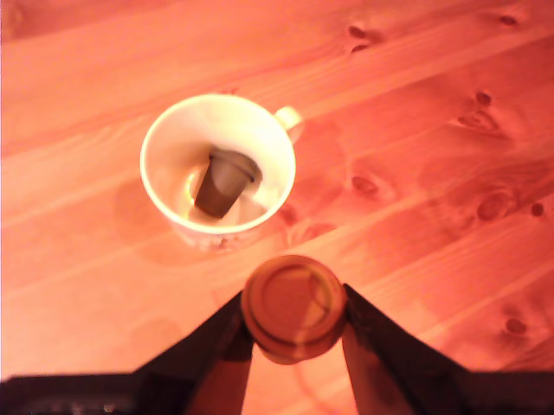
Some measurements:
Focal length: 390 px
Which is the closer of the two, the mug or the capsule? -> the capsule
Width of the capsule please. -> 3 cm
